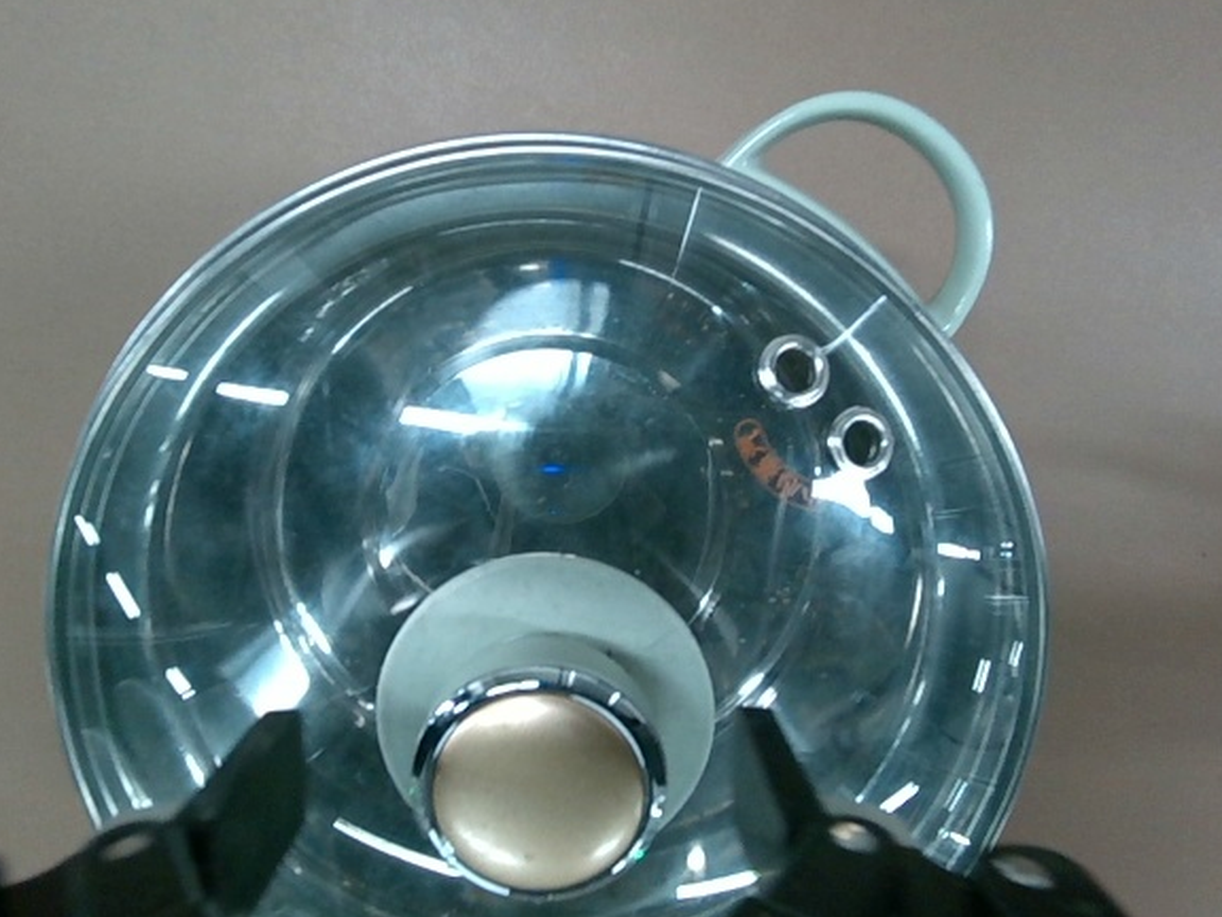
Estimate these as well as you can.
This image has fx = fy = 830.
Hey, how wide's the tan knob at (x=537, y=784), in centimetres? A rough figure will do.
4 cm or so.

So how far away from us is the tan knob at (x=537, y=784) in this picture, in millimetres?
The depth is 142 mm.

